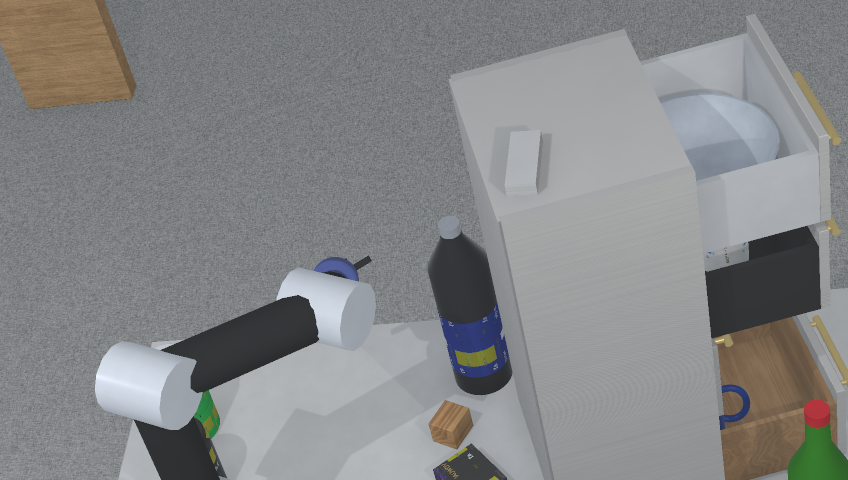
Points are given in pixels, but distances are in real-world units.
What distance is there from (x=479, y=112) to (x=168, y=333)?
6.161 ft

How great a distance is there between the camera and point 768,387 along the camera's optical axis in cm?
240.0

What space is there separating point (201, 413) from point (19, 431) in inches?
49.36

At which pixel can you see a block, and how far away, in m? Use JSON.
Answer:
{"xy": [523, 163], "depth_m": 1.915}

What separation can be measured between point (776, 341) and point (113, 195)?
2129mm

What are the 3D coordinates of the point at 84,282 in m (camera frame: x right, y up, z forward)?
(-0.789, -0.099, 3.929)

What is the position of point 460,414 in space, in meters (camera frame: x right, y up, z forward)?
(0.053, -0.251, 2.433)

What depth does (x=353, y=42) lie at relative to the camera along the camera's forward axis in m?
4.419

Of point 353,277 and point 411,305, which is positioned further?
point 411,305

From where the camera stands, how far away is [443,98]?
164.60 inches

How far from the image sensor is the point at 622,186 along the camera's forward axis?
1.883 metres

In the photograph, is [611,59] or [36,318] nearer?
[611,59]

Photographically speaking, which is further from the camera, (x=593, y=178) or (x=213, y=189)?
(x=213, y=189)

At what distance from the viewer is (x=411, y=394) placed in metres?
2.534

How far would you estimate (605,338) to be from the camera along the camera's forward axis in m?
2.027

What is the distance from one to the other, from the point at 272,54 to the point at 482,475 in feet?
7.511

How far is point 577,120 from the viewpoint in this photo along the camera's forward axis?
6.494ft

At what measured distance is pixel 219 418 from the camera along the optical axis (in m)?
2.558
